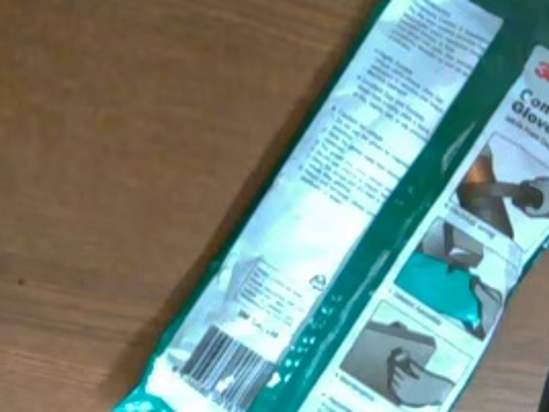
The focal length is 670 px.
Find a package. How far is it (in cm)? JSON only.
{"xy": [513, 66], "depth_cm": 32.0}
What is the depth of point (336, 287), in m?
0.319
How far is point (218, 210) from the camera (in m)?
0.328
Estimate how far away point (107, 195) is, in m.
0.326
